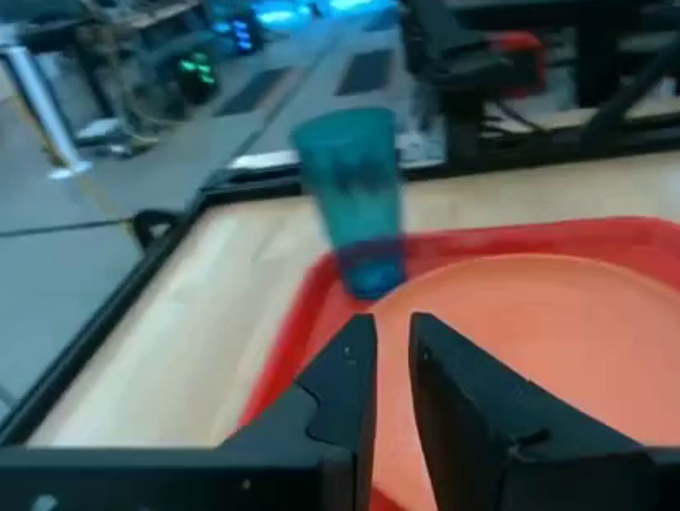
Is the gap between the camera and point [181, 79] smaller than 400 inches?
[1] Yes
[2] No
[1] Yes
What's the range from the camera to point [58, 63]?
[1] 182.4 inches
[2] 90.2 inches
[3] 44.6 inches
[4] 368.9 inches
[1] 182.4 inches
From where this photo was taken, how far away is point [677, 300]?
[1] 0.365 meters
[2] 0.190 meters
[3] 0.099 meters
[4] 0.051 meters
[1] 0.365 meters
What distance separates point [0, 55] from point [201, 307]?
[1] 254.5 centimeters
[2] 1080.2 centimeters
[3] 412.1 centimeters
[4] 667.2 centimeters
[3] 412.1 centimeters
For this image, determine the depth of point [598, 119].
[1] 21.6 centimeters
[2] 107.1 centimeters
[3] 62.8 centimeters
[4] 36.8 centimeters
[3] 62.8 centimeters
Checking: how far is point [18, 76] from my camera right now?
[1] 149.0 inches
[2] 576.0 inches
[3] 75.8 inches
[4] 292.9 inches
[1] 149.0 inches
